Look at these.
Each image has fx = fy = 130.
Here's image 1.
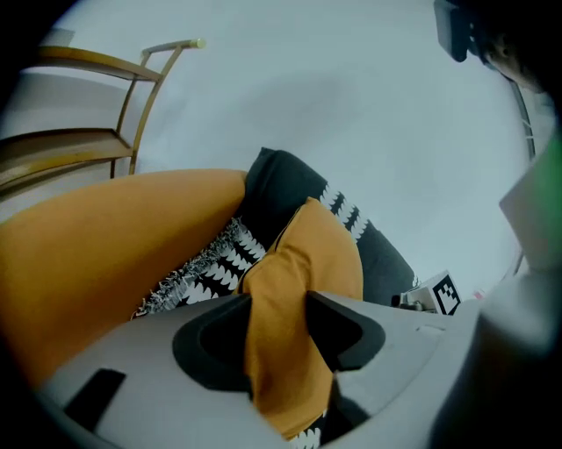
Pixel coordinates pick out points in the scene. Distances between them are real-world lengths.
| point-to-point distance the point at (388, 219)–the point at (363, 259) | 20.9cm |
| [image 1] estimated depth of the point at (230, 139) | 38.9cm |
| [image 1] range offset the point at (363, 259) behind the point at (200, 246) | 14.4cm |
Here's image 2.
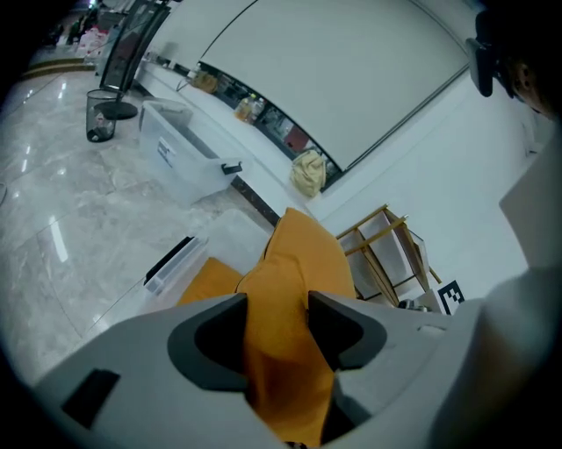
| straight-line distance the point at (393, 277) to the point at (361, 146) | 106.9cm |
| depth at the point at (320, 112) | 73.2cm |
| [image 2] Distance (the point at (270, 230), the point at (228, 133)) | 75.1cm |
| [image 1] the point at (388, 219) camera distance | 43.2cm |
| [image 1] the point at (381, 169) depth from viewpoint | 37.5cm |
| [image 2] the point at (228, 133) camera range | 76.8cm |
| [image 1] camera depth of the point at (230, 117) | 36.2cm |
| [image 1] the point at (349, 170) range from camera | 39.3cm |
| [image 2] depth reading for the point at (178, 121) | 66.2cm |
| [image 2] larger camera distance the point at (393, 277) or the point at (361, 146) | the point at (393, 277) |
